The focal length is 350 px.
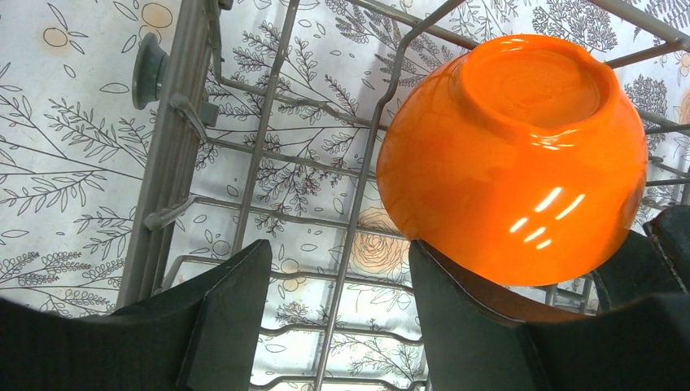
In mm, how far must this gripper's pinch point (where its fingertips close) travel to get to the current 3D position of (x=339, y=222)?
45

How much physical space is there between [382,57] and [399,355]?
0.175m

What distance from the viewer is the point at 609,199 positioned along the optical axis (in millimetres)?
118

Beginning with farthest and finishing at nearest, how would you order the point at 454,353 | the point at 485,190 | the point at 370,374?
the point at 370,374 → the point at 485,190 → the point at 454,353

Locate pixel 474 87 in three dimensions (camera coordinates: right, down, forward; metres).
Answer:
(0.045, -0.039, 0.121)

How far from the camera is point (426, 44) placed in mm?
203

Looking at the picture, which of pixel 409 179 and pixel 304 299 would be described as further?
pixel 304 299

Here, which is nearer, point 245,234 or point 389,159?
point 389,159

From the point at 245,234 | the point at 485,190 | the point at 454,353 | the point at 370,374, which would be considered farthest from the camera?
the point at 370,374

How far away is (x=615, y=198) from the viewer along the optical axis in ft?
0.391

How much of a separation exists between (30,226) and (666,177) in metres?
0.409

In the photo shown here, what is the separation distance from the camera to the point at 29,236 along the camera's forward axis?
0.152 metres

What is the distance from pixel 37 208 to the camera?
0.152 meters

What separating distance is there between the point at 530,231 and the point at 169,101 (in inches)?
4.93

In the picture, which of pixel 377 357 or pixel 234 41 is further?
pixel 377 357

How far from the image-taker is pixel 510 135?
114 mm

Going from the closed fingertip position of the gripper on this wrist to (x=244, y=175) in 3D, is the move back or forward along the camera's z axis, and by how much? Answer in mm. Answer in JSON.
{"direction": "forward", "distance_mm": 28}

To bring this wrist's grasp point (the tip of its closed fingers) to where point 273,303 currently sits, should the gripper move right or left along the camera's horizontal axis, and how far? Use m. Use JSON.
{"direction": "left", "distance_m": 0.037}

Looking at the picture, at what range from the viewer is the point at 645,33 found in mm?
255

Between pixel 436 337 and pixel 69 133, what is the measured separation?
0.174m

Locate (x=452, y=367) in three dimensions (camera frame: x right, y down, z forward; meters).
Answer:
(0.028, 0.045, 0.093)

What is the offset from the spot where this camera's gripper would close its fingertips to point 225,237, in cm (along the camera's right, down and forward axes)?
(-5.9, 0.1, 2.8)

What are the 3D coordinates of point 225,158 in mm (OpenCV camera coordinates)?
(-60, -20, 174)

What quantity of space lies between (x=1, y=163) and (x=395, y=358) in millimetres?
218

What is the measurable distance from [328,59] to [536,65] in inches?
4.05

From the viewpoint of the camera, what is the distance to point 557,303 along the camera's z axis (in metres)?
0.245

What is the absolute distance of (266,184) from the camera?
0.181m
